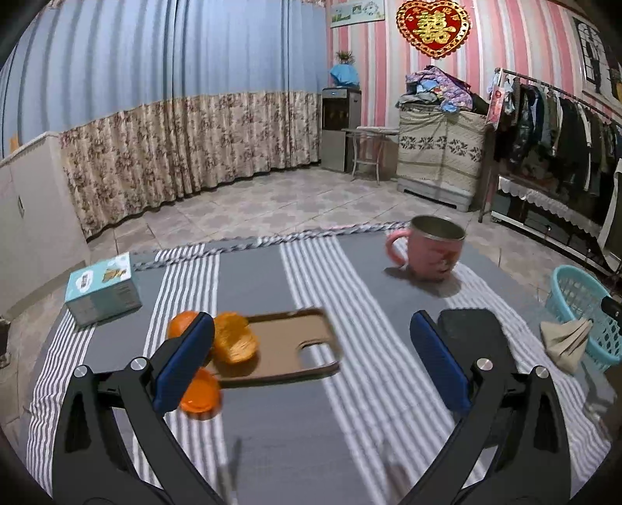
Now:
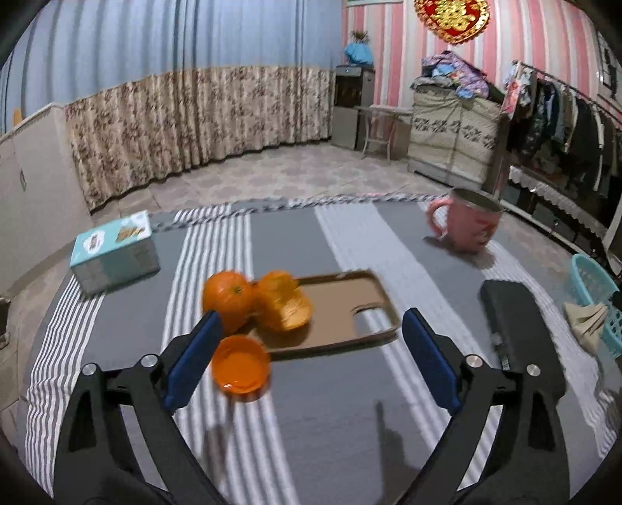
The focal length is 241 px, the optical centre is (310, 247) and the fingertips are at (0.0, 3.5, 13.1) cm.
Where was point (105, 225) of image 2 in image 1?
[94, 264]
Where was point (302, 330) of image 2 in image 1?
[250, 363]
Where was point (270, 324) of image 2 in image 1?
[222, 357]
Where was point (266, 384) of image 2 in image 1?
[217, 407]
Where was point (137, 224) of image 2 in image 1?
[120, 266]
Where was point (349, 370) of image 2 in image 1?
[290, 398]
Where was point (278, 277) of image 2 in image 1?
[227, 317]
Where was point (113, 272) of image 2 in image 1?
[102, 308]
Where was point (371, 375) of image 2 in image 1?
[311, 404]
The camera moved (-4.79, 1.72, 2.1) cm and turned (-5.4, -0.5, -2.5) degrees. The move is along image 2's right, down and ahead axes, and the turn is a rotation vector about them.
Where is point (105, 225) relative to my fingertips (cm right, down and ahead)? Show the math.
In image 1: (94, 264)
Lens distortion: too large to triangulate
Estimated depth ≈ 21.2 cm
Right of the camera ≈ -25.0 cm
Down from the camera ≈ -2.7 cm
From the fingertips = (right, down, depth) − fingertips = (-25.0, -2.7, 21.2) − (0.0, 3.5, 13.1) = (-25.0, -6.2, 8.1) cm
Between the fingers? no
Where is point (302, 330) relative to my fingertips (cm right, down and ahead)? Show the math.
In image 1: (250, 363)
Lens distortion: too large to triangulate
Estimated depth ≈ 18.0 cm
Right of the camera ≈ -0.6 cm
Down from the camera ≈ 6.5 cm
From the fingertips = (right, down, depth) − fingertips = (-0.6, 6.5, 18.0) − (0.0, 3.5, 13.1) = (-0.6, 3.0, 4.9) cm
Between the fingers? no
